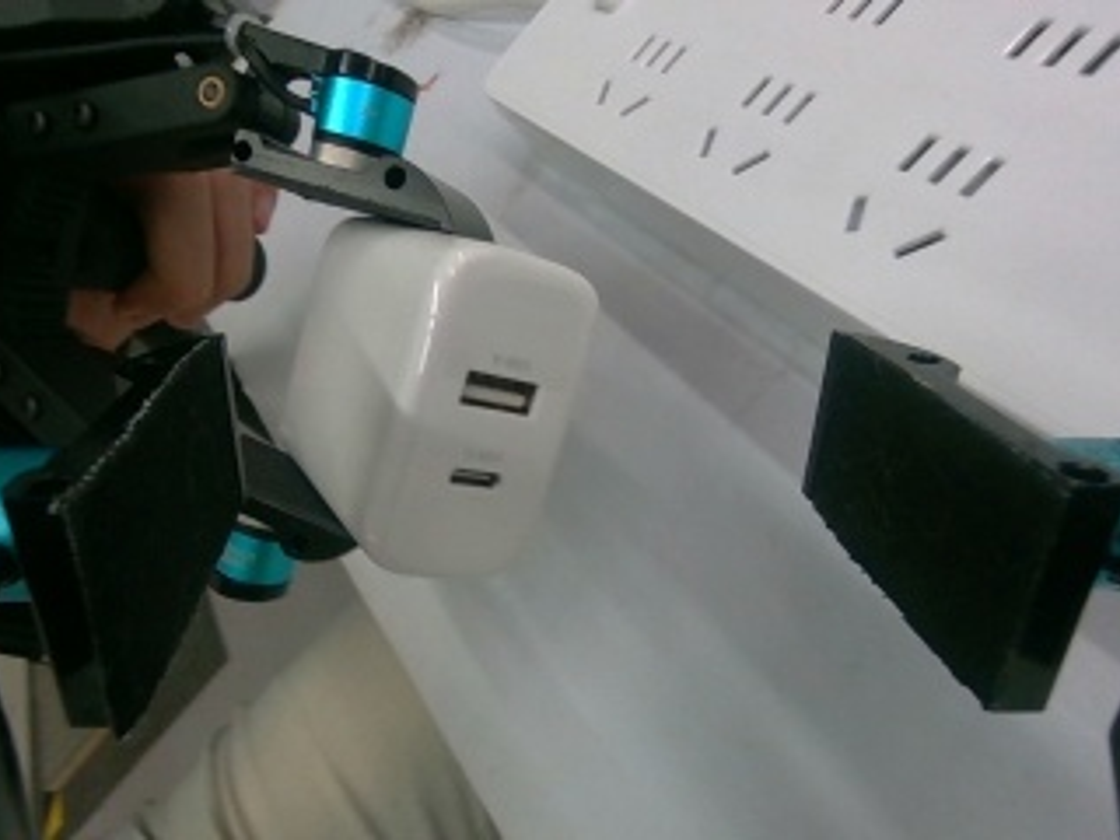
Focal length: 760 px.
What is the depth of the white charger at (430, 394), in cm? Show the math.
Actual size ~ 4.7 cm
Opposite edges: (387, 564), (471, 239)
Size in the image = sqrt((471 - 387)**2 + (564 - 239)**2) = 336 px
Depth = focal length * actual size / size in the image = 760 * 4.7 / 336 = 10.6 cm
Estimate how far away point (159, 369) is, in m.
0.093
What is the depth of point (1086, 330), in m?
0.108
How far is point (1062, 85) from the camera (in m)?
0.124
